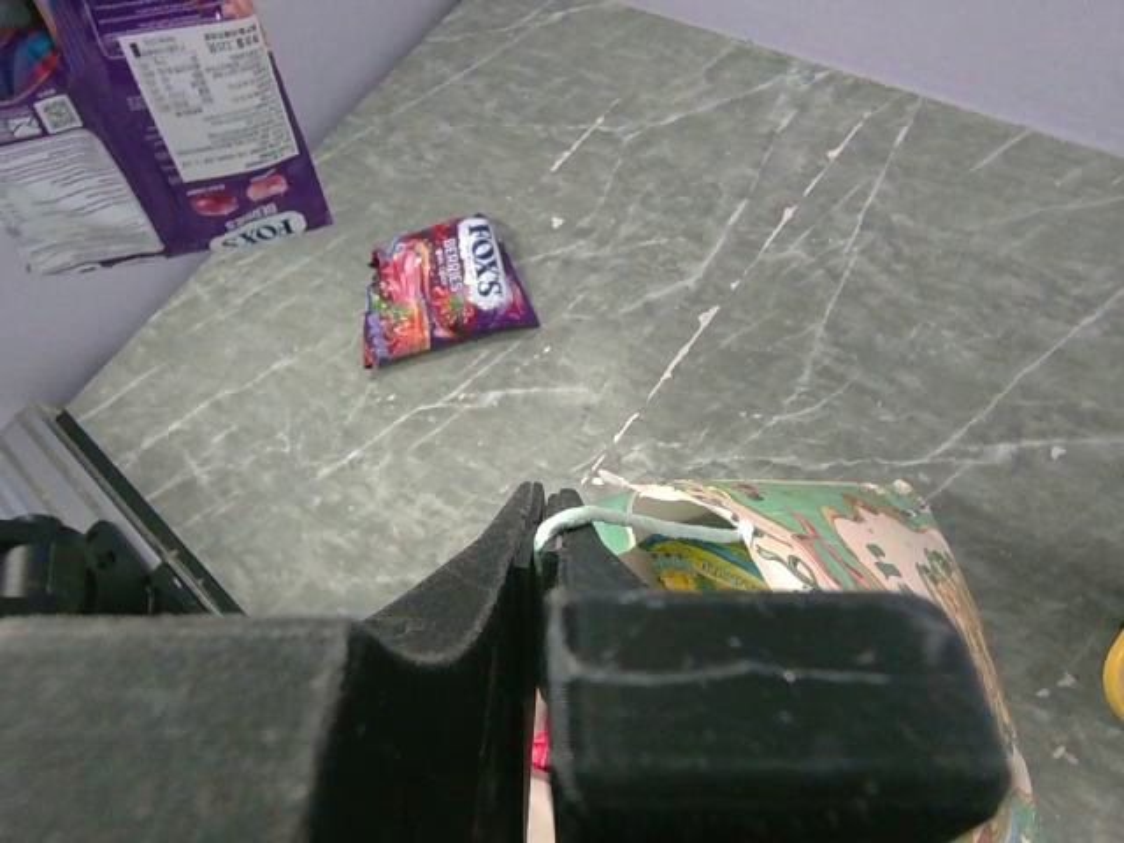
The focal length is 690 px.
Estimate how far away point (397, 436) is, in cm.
59.1
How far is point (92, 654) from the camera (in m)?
0.038
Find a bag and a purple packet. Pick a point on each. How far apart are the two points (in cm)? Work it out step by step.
Bag: pixel (153, 144), depth ≈ 27.5 cm
Purple packet: pixel (446, 285), depth ≈ 60.0 cm
Offset in the image plane ≈ 5.9 cm
Depth offset = 60.0 − 27.5 = 32.5 cm
Distance = √(offset in the image plane² + depth offset²) = √(5.9² + 32.5²) = 33.0 cm
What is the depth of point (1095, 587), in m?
0.424
